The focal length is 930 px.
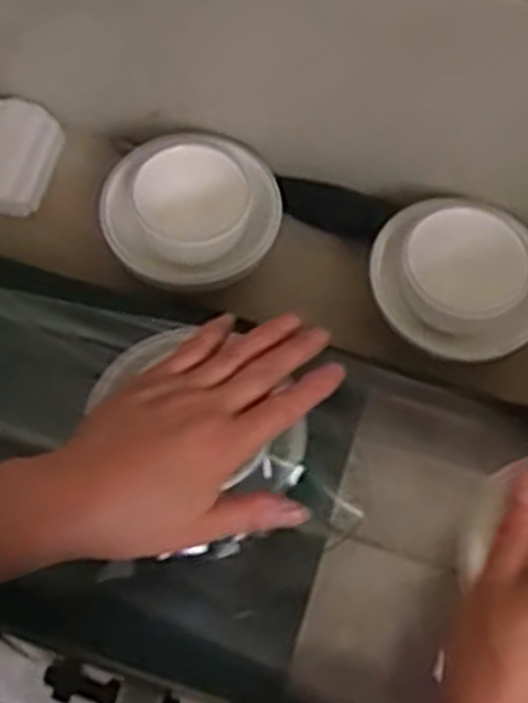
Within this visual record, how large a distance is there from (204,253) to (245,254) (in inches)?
1.03

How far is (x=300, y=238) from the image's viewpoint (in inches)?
25.01

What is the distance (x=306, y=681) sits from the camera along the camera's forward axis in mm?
484

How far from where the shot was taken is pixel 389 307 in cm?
58.0

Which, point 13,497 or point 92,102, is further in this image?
point 92,102

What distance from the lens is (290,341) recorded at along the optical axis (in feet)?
1.596

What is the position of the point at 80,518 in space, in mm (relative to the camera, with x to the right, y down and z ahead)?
(-83, 74, 428)

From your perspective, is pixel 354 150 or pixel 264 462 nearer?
pixel 264 462

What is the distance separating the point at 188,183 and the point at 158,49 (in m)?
0.091

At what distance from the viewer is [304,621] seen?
497mm

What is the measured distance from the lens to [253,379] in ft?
1.541

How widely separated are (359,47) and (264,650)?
1.135ft

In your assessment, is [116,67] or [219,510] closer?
[219,510]

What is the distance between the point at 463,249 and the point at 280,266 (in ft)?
0.417

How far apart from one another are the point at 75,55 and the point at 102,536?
364mm

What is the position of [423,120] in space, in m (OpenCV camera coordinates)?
(0.104, -0.152, 0.596)

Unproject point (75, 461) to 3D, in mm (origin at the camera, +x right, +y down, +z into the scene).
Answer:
(-86, 49, 431)

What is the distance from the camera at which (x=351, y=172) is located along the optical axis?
2.197 feet

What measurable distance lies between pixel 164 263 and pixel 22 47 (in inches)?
8.03

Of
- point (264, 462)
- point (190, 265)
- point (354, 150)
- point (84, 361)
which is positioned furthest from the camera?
point (354, 150)

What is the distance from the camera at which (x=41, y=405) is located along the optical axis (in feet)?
1.741

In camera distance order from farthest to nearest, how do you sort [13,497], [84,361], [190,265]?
[190,265]
[84,361]
[13,497]

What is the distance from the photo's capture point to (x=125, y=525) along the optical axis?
43.5 centimetres
